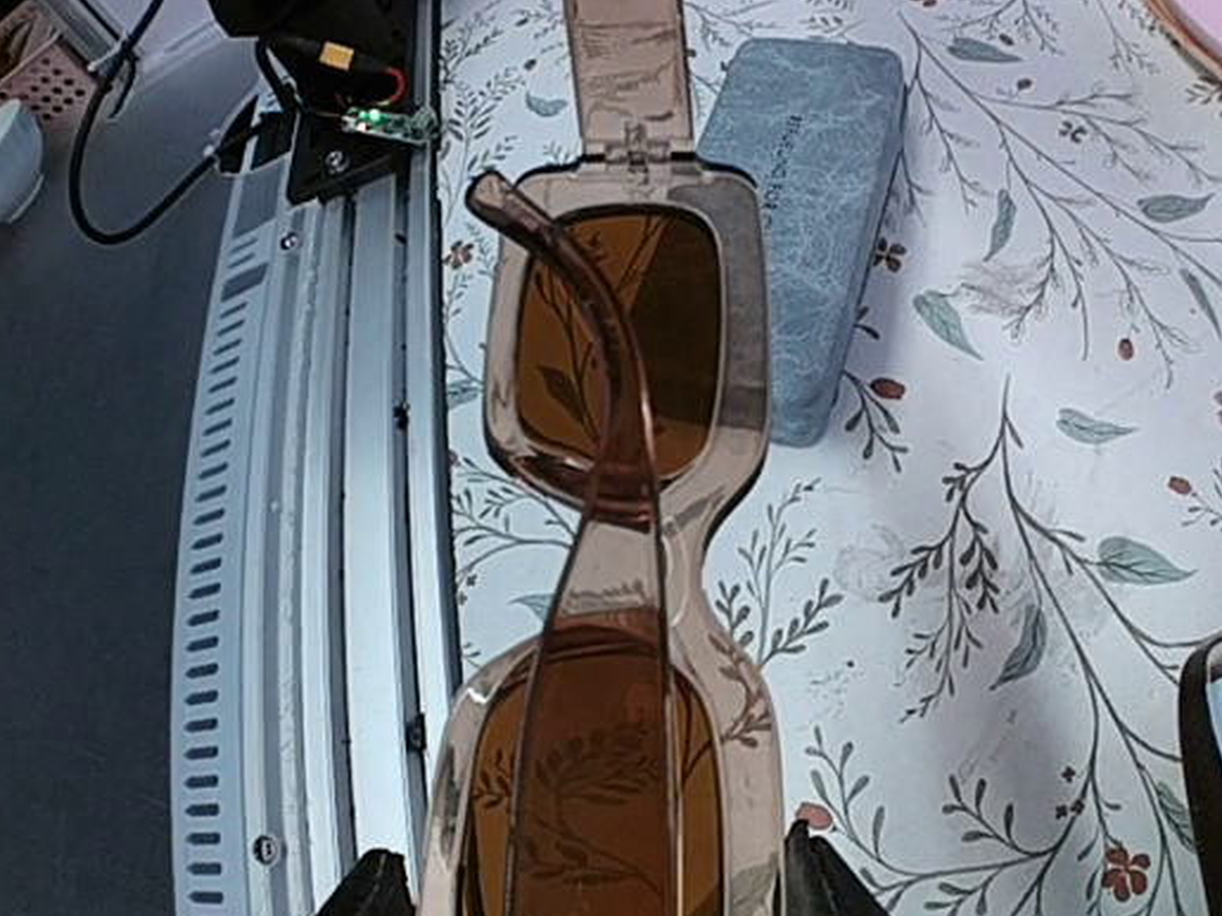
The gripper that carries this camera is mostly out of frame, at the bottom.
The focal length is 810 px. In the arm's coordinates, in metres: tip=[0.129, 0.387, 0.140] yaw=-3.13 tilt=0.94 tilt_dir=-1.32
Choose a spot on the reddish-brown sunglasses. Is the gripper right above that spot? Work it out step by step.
Reddish-brown sunglasses: pixel (606, 383)
Where the gripper would land: (596, 884)
Gap right in the image ≈ 0.006 m
Gap up in the image ≈ 0.067 m
Image right, in the arm's axes = (cos(yaw), sin(yaw)) = (cos(-3.13), sin(-3.13)) = (-1.000, -0.012)
Image up, in the arm's axes = (-sin(yaw), cos(yaw)) = (0.012, -1.000)
Move = gap right × image right + gap up × image up = 0.006 × (-1.000, -0.012) + 0.067 × (0.012, -1.000) = (-0.005, -0.067) m
Goal = tip + move = (0.129, 0.387) + (-0.005, -0.067) = (0.124, 0.320) m
Length of the move = √((-0.005)² + (-0.067)²) = 0.067 m
Lined up (within 0.02 m)? 0.067 ≥ 0.02, so no
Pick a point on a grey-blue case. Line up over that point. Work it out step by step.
Grey-blue case: pixel (819, 167)
Where the gripper would land: (596, 884)
Gap right in the image ≈ 0.053 m
Gap up in the image ≈ 0.203 m
Image right, in the arm's axes = (cos(yaw), sin(yaw)) = (cos(-3.13), sin(-3.13)) = (-1.000, -0.012)
Image up, in the arm's axes = (-sin(yaw), cos(yaw)) = (0.012, -1.000)
Move = gap right × image right + gap up × image up = 0.053 × (-1.000, -0.012) + 0.203 × (0.012, -1.000) = (-0.051, -0.204) m
Goal = tip + move = (0.129, 0.387) + (-0.051, -0.204) = (0.078, 0.183) m
Length of the move = √((-0.051)² + (-0.204)²) = 0.210 m
Lined up before moving (within 0.02 m)? 0.210 ≥ 0.02, so no
